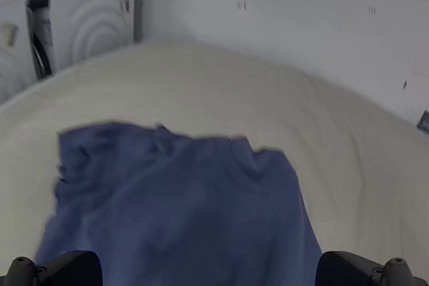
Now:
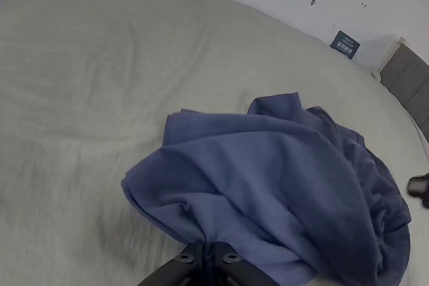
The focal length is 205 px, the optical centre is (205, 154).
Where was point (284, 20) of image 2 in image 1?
[380, 104]
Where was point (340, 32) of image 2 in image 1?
[425, 112]
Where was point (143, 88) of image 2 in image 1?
[348, 219]
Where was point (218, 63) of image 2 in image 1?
[376, 184]
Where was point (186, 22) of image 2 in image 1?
[336, 131]
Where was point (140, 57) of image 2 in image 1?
[334, 183]
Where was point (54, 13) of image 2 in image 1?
[217, 102]
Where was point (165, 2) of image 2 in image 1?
[306, 100]
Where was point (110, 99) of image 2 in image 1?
[333, 231]
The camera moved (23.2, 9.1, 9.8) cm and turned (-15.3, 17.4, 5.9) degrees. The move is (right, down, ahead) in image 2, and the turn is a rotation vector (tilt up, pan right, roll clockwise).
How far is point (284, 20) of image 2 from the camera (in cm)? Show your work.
In image 1: (380, 104)
Lens distortion: too large to triangulate
Depth by eye ≈ 87.9 cm
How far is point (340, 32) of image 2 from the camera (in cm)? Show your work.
In image 1: (425, 112)
Lens distortion: too large to triangulate
Depth by eye ≈ 85.8 cm
